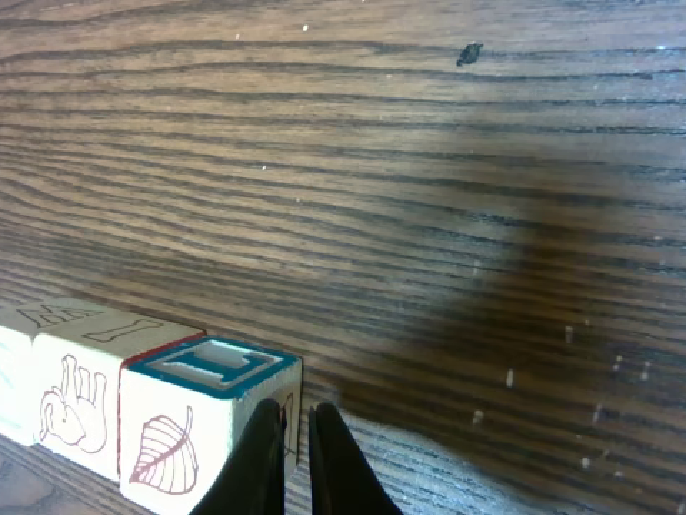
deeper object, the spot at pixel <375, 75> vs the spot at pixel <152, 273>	the spot at pixel <152, 273>
